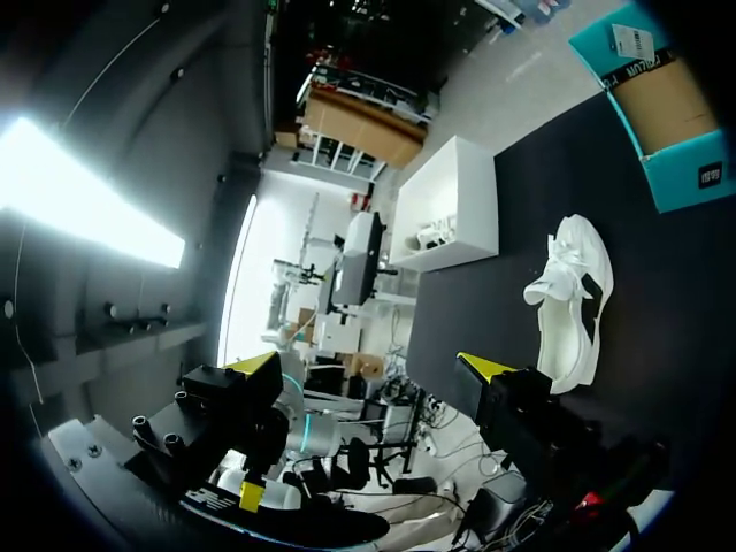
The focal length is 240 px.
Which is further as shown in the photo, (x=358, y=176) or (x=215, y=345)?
(x=358, y=176)

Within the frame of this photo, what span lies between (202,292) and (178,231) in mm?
1675

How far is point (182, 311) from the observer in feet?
11.55

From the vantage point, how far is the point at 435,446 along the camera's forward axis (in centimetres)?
151.1

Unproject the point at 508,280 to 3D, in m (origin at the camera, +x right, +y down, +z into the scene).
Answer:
(0.313, 0.020, 0.487)

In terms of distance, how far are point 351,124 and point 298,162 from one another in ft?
7.56

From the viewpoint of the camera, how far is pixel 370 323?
370.8 centimetres

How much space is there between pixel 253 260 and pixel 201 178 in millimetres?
2042

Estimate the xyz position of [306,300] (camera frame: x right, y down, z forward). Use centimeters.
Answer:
(-121.9, 56.1, 453.9)

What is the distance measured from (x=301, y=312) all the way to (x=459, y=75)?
4.72m

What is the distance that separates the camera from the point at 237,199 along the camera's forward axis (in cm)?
461.3

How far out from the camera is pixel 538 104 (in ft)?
3.84

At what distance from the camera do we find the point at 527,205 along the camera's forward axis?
18.02 inches

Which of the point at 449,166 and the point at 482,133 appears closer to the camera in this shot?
the point at 449,166

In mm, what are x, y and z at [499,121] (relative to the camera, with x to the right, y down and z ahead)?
(1149, -1332, 1634)

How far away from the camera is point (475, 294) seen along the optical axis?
59.2 centimetres

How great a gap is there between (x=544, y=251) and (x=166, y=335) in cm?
400.2

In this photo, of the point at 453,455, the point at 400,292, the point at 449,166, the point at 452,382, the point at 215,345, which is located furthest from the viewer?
the point at 215,345

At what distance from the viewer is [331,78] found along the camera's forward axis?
2.51m

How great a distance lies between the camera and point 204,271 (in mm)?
4264

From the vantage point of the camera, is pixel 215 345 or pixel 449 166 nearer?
pixel 449 166

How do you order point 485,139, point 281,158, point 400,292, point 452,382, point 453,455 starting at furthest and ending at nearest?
point 281,158 → point 400,292 → point 485,139 → point 453,455 → point 452,382

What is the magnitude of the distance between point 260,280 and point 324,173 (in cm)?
276.0
